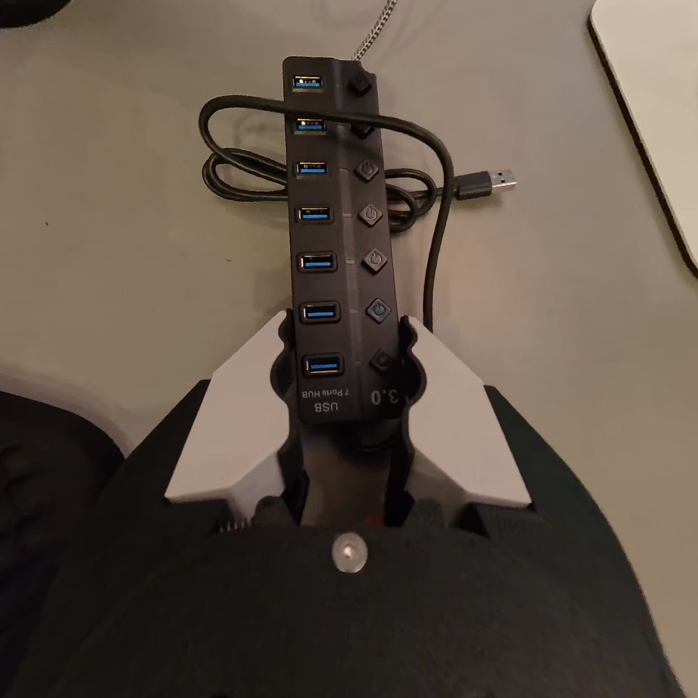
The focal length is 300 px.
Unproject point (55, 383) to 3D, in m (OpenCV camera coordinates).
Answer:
(-0.149, 0.017, 0.152)

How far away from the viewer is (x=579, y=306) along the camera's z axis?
0.155 metres

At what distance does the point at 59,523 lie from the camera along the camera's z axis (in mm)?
120

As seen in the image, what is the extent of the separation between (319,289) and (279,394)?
2.01 inches

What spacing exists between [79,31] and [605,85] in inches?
14.09

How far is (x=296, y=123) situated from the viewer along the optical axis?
140 millimetres

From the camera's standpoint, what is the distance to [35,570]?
0.116 meters

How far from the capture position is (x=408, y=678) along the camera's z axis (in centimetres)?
3.8

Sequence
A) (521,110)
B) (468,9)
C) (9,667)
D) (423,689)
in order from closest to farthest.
(423,689), (9,667), (521,110), (468,9)

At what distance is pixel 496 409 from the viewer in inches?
3.27

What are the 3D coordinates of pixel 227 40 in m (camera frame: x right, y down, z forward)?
(-0.084, -0.213, 0.205)

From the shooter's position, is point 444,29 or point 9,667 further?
point 444,29

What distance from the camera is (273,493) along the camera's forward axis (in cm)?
7.1

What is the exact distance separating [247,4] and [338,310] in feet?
0.837

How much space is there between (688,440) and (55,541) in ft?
0.899

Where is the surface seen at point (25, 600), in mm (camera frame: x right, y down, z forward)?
(-122, 95, 113)

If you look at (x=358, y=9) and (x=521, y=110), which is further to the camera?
(x=358, y=9)

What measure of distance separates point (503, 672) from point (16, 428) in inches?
7.40

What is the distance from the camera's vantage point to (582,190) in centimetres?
17.1

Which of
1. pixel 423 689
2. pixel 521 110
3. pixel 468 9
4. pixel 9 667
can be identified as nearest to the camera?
pixel 423 689

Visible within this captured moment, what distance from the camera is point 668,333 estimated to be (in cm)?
15.1

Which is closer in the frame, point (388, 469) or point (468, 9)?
point (388, 469)

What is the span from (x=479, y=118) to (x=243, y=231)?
16.1 cm
